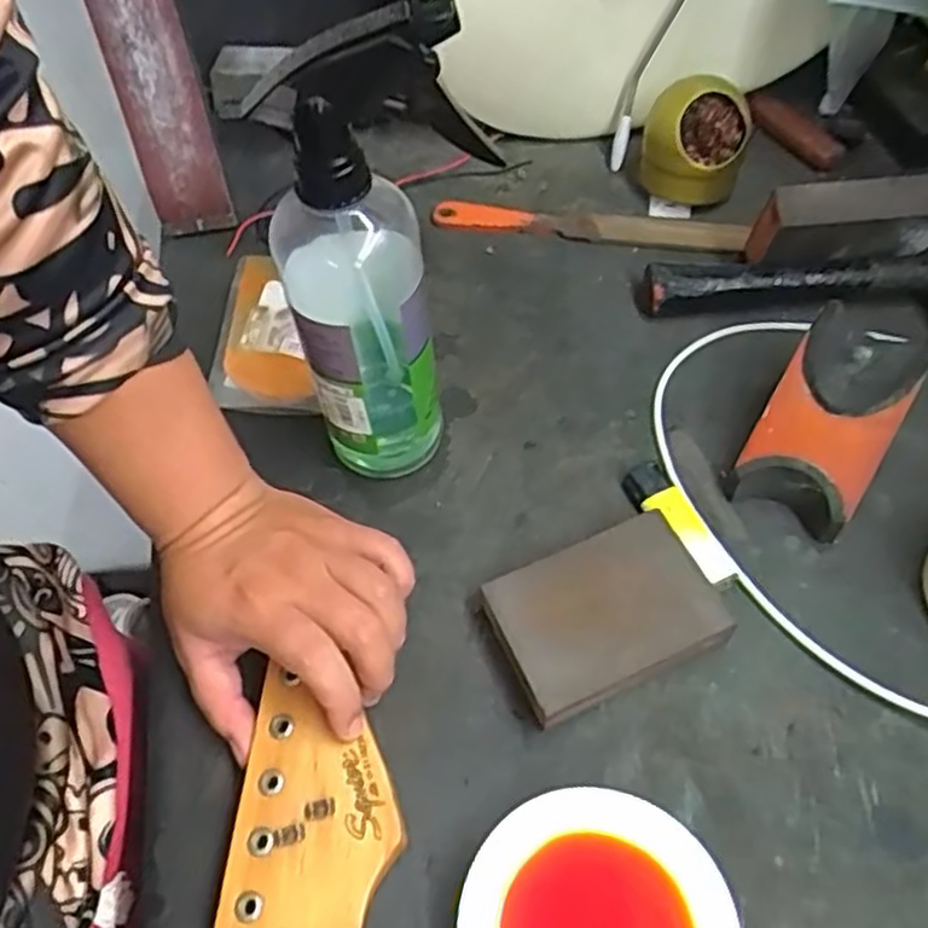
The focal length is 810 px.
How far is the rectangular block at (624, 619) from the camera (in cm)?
39.2
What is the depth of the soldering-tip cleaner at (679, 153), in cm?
55.1
